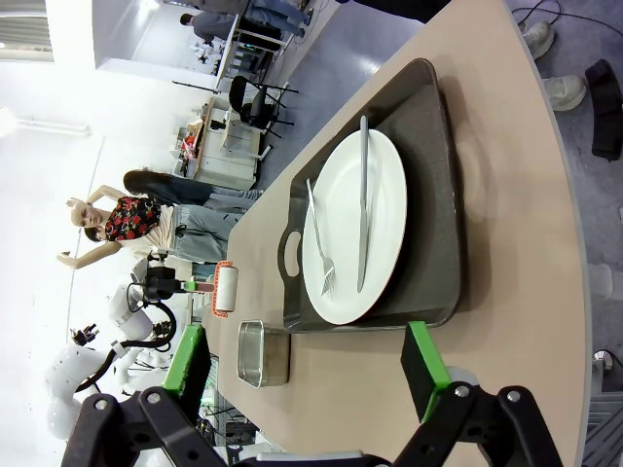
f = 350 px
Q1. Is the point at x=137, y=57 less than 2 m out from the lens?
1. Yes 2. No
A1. 2.

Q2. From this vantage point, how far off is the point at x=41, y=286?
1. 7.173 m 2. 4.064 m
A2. 2.

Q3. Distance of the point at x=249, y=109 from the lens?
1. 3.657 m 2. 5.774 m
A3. 1.

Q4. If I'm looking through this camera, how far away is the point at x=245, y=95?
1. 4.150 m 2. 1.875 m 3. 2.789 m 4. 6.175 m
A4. 1.

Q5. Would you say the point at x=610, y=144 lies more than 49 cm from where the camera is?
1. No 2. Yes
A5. 2.

